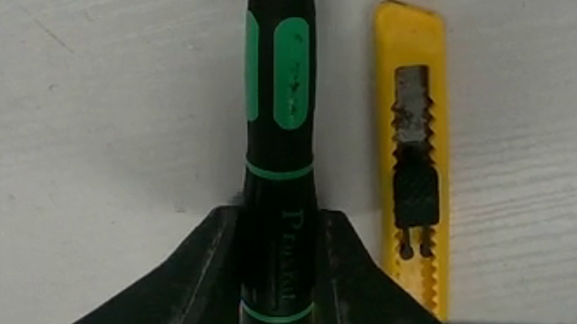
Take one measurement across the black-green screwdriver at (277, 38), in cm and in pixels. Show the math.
True span ≈ 1.2 cm
Endpoints: (246, 38), (314, 39)
Apparent span = √((314 - 246)² + (39 - 38)²) = 68 px
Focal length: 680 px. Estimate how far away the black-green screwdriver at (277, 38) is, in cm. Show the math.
Depth = focal length × true span / apparent span = 680 × 1.2 / 68 = 12.0 cm
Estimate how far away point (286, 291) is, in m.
0.141
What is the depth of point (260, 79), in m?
0.123
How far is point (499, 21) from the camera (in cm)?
13.4
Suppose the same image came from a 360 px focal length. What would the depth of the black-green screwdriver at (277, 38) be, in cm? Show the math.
Depth = focal length × true span / apparent span = 360 × 1.2 / 68 = 6.4 cm
